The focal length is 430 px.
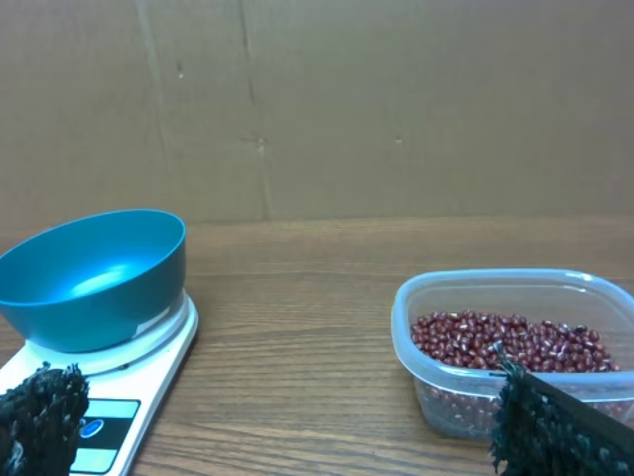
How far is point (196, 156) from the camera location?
62.1 centimetres

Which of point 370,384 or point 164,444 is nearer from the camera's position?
point 164,444

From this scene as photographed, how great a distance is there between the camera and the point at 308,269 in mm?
509

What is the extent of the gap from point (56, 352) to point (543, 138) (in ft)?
1.919

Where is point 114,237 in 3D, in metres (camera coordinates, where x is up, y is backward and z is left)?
(0.001, -0.434, 0.211)

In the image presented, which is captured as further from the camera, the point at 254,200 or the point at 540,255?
the point at 254,200

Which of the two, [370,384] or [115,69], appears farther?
[115,69]

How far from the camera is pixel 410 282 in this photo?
0.327 m

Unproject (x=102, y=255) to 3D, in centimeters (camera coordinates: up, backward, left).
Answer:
(-1.9, -43.3, 22.3)

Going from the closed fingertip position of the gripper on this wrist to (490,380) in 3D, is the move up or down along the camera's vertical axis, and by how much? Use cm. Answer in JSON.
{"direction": "down", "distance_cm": 4.5}

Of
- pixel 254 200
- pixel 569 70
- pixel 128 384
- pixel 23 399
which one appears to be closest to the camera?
pixel 23 399

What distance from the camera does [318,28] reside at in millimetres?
531

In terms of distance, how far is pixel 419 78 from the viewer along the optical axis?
0.542 meters

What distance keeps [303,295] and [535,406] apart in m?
0.381

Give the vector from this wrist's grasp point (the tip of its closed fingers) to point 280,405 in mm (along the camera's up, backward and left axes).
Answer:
(-93, -231, 23)

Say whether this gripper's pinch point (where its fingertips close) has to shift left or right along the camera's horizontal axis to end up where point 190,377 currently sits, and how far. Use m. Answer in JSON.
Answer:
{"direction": "left", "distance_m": 0.102}

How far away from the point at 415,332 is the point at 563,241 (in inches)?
12.08

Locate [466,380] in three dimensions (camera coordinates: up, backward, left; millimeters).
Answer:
(-80, -245, -84)

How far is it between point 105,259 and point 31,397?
39.7 cm

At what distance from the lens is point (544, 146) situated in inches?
21.97

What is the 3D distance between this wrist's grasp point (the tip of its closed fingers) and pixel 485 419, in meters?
0.216

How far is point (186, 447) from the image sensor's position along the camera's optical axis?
29.7cm

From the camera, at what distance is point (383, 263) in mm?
505

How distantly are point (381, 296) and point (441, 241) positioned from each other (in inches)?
5.72

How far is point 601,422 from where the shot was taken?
0.072 metres

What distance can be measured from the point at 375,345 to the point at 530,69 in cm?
38.8

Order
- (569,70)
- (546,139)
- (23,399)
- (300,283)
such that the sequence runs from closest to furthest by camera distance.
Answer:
(23,399) → (300,283) → (569,70) → (546,139)
